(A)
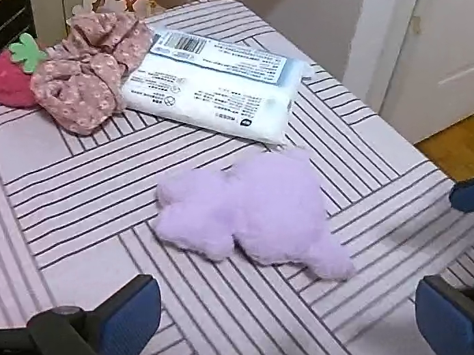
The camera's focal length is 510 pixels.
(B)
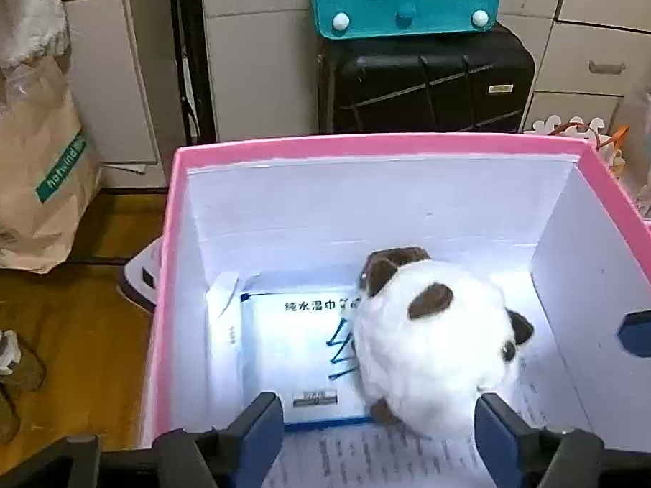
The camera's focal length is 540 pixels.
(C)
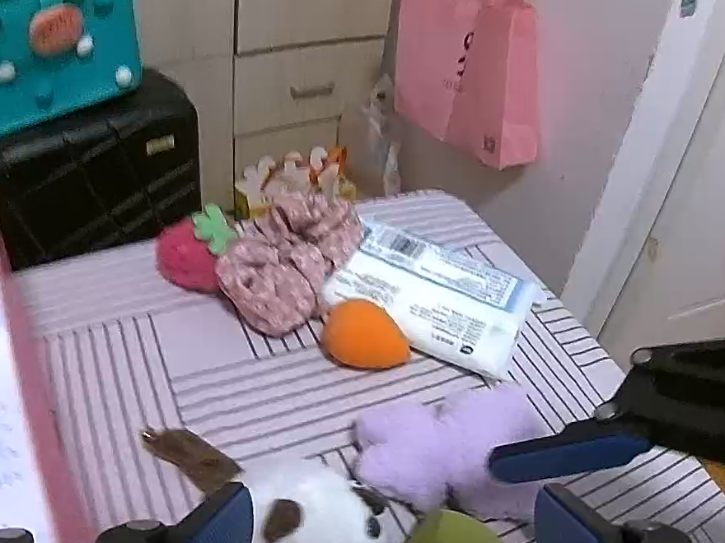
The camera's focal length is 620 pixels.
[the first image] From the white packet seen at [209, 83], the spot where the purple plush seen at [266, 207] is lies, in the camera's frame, 4.7 cm to the right, 8.6 cm down and 9.2 cm back.
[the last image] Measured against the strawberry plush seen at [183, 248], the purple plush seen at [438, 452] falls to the right in the image.
